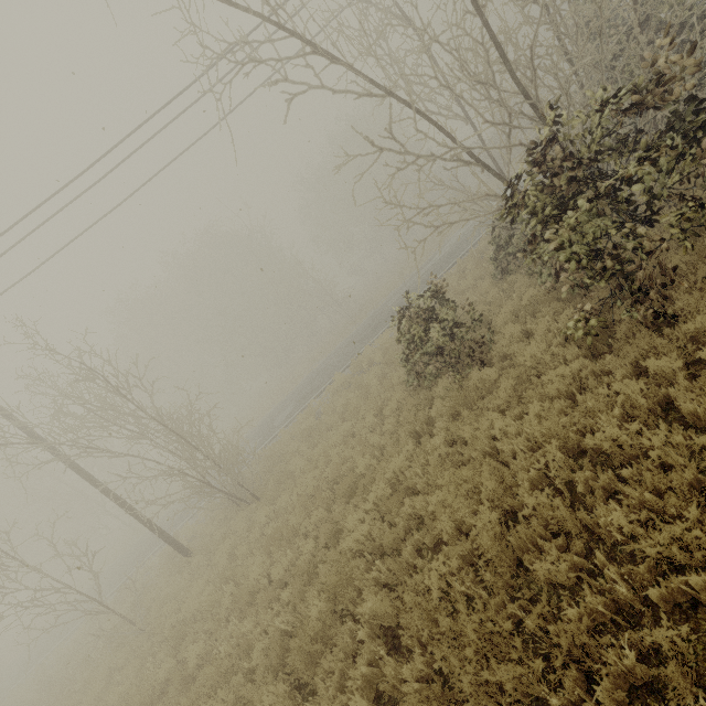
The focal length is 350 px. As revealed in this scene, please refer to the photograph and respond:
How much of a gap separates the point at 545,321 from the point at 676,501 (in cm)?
499

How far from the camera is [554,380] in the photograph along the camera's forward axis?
6.09 metres

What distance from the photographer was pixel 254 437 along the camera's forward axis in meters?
22.5

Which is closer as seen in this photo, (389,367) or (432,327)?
(432,327)

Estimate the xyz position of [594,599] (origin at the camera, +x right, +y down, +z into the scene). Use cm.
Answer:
(240, 246, 352)

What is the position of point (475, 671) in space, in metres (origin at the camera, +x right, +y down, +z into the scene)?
(1.22, 3.15, 3.50)

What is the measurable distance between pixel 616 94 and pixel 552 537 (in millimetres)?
5892

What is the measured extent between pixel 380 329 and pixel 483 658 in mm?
16750

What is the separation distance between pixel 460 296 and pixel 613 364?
8.56 m

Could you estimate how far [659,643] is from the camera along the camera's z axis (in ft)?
10.5

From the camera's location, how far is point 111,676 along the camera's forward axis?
10883mm

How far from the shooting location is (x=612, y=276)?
5.89 metres

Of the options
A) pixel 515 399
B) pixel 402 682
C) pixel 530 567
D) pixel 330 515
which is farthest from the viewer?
pixel 330 515

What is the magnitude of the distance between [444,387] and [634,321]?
419cm

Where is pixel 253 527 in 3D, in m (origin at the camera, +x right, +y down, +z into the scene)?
(-3.17, 5.55, 11.20)

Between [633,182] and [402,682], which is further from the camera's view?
[633,182]

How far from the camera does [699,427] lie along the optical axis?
4301 mm

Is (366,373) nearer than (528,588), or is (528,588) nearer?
(528,588)

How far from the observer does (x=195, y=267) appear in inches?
1361

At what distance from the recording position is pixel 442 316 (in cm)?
837

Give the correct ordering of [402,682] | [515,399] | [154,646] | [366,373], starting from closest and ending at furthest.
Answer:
[402,682]
[515,399]
[154,646]
[366,373]
